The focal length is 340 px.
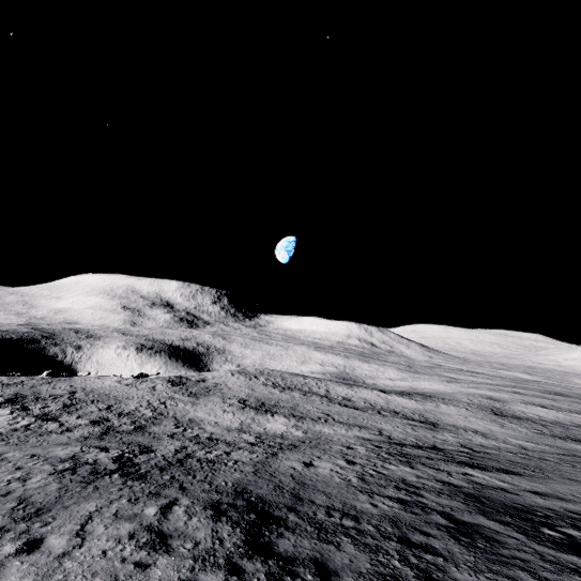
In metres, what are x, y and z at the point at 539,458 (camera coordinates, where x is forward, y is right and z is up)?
(25.95, 19.98, -13.66)

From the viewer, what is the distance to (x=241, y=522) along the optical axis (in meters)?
9.44

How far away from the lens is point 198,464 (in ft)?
52.6

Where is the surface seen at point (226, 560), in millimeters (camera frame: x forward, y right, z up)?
(7378, -1433, -6114)

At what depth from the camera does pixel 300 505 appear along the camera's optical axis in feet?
36.9

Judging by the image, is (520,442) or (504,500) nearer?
(504,500)

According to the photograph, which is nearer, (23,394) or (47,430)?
(47,430)

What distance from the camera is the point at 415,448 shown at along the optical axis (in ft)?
85.0

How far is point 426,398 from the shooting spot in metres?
62.6

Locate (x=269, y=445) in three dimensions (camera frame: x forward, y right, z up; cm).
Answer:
(2243, -141, -1061)

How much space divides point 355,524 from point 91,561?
22.7 ft

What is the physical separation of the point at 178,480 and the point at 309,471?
20.5 ft

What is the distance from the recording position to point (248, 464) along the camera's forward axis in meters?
16.4

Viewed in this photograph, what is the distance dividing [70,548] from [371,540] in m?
7.33

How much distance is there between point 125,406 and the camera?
110ft

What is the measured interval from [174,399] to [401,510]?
112 feet

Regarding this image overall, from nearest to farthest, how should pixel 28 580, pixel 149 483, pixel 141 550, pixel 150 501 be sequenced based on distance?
pixel 28 580 < pixel 141 550 < pixel 150 501 < pixel 149 483

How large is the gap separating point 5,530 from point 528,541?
14.0m

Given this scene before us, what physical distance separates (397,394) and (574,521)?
5471 cm

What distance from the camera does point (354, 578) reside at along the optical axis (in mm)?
6830

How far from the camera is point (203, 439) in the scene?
78.8 feet

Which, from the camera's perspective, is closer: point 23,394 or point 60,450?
point 60,450

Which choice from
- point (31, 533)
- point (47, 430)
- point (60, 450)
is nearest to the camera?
point (31, 533)
